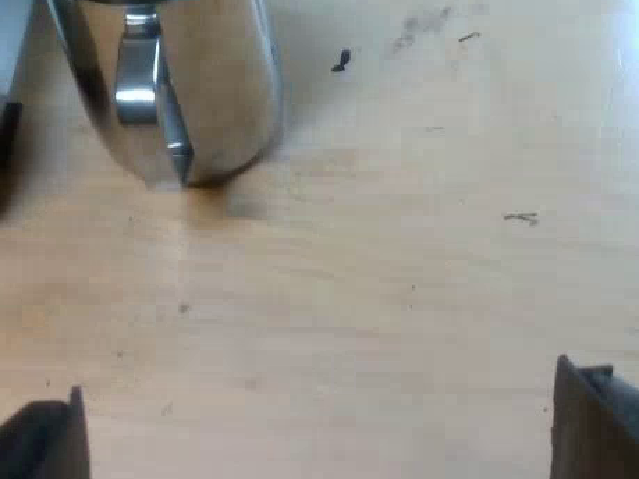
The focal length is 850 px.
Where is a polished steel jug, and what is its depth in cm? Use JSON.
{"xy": [158, 6], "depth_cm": 26.4}
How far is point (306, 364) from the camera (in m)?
0.30
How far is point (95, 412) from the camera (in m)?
0.29
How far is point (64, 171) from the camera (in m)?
0.35
